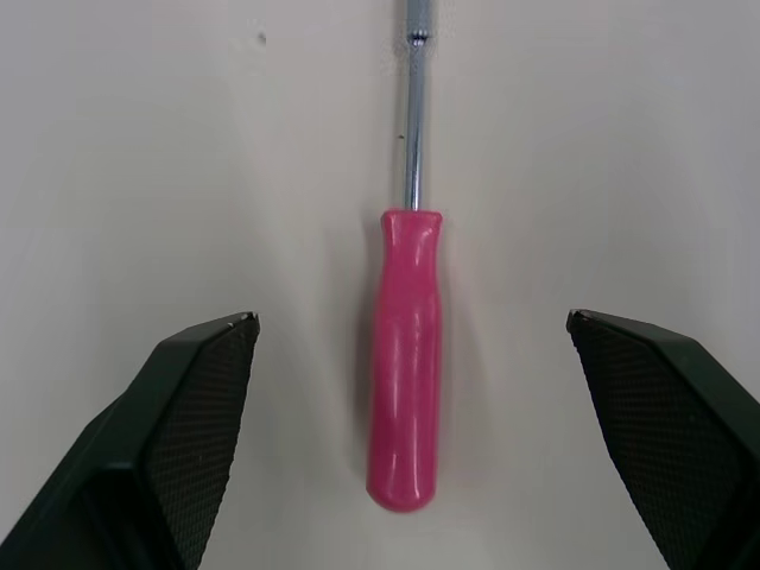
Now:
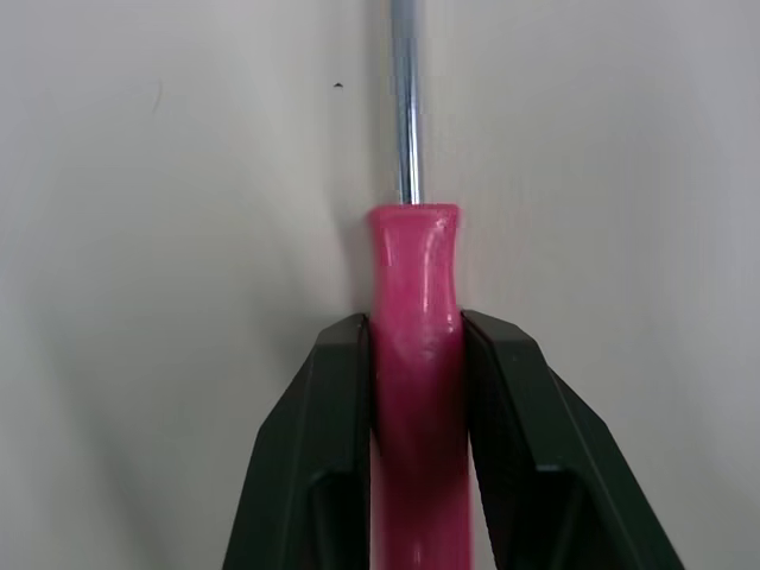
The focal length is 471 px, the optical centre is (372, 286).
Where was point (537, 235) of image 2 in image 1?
[546, 265]
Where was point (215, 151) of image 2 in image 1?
[324, 192]
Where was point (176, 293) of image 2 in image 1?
[288, 288]
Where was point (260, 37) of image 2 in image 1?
[362, 119]
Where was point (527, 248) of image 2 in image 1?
[539, 274]
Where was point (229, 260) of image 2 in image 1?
[327, 267]
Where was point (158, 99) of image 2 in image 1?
[289, 155]
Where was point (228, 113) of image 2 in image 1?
[336, 167]
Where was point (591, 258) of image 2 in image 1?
[586, 284]
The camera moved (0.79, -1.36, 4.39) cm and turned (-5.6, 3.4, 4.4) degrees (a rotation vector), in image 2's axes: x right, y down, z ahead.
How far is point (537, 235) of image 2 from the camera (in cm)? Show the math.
In image 1: (546, 265)
Lens distortion: small
Without the rotation = (546, 265) rotated by (5.6, -3.4, -4.4) degrees = (513, 207)
Disparity in y = 207 - 235 = -28 px
Pixels from centre = 207 - 286 = -79 px
Depth = (focal length * move down - pixels from centre * move ahead) / disparity = (471 * (-1.36) - (-79) * 4.39) / (-28) = (-640.56 - (-346.81)) / (-28) = -293.75 / (-28) = 10.5 cm
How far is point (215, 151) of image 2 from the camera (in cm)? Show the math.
In image 1: (324, 192)
Lens distortion: small
Without the rotation = (324, 192) rotated by (5.6, -3.4, -4.4) degrees = (285, 147)
Disparity in x = 285 - 215 = 70 px
Pixels from centre = 285 - 372 = -87 px
Depth = (focal length * move right - pixels from centre * move ahead) / disparity = (471 * 0.79 - (-87) * 4.39) / 70 = (372.09 - (-381.93)) / 70 = 754.02 / 70 = 10.8 cm
